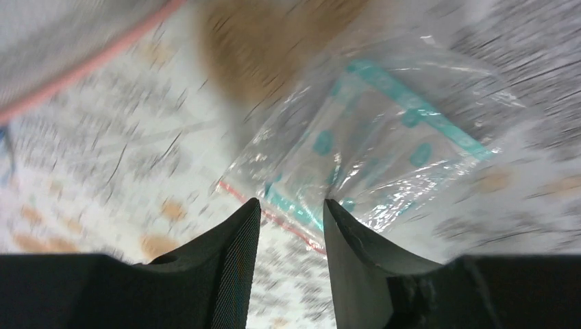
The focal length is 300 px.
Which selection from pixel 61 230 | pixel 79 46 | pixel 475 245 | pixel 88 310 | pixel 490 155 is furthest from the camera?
pixel 61 230

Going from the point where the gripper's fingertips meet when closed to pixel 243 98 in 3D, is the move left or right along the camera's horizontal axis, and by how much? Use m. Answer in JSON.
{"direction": "left", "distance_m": 0.022}

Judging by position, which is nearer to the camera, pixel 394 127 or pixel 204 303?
pixel 204 303

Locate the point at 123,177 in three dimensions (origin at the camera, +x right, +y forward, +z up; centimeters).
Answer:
(-10.6, 18.5, -0.6)

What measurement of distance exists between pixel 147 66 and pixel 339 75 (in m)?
0.09

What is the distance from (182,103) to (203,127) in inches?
0.59

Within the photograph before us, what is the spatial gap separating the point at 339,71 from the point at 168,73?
0.08 meters

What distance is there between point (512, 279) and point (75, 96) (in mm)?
192

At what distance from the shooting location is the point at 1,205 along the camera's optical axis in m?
0.24

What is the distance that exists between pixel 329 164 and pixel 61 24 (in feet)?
0.37

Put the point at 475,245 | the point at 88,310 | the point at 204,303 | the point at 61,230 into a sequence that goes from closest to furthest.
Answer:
the point at 88,310 < the point at 204,303 < the point at 475,245 < the point at 61,230

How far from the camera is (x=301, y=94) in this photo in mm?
127

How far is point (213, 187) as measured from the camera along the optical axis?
6.78 inches

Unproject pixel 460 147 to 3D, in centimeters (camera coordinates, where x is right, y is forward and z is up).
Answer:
(7.1, 12.5, 0.9)

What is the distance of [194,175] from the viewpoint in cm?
17.0

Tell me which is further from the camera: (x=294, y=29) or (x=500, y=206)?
(x=500, y=206)

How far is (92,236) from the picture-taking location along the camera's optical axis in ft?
0.77

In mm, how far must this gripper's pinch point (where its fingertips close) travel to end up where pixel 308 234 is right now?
32

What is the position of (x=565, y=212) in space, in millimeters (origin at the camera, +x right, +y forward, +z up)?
(123, 133, -20)

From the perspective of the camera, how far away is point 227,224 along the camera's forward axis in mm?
106

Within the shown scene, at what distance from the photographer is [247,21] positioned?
11.4 centimetres

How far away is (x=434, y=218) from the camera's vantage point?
5.92 inches

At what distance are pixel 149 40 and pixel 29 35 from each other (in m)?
0.04

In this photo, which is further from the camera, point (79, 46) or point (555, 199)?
point (555, 199)

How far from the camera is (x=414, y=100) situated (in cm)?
11.8

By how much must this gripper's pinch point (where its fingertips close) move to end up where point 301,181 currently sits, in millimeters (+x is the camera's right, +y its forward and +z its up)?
(5, 3, 11)

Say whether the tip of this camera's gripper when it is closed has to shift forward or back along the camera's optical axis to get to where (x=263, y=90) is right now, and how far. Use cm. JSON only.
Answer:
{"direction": "back", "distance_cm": 1.9}
